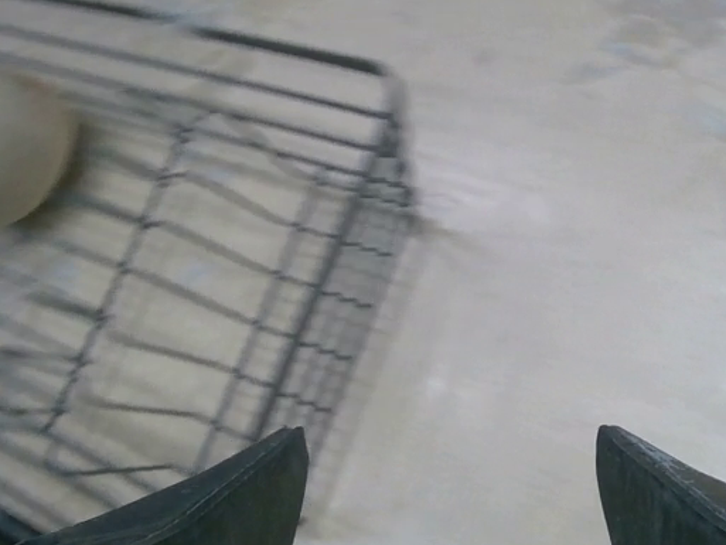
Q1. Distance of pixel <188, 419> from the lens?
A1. 39.0 centimeters

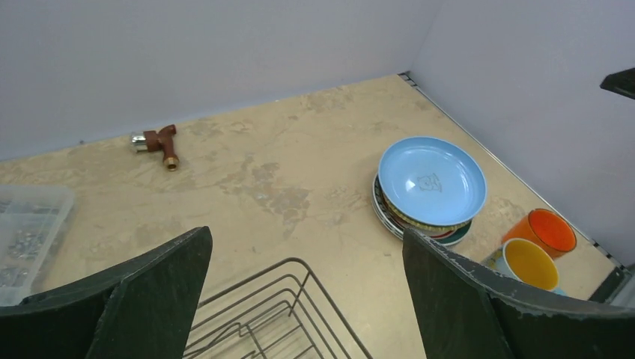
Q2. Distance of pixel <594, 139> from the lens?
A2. 66.7 centimeters

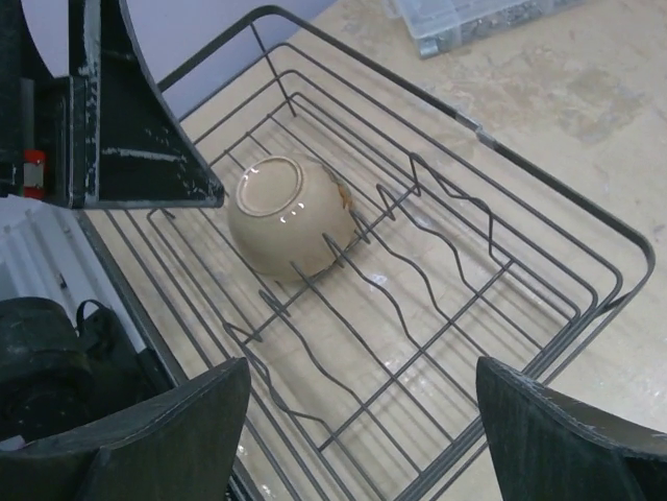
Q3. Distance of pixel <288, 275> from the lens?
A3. 39.0 centimeters

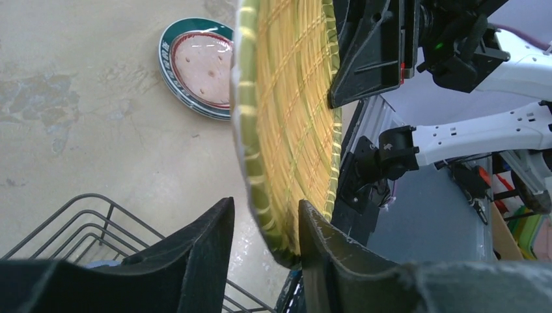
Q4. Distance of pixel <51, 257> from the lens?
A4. 30.7 centimeters

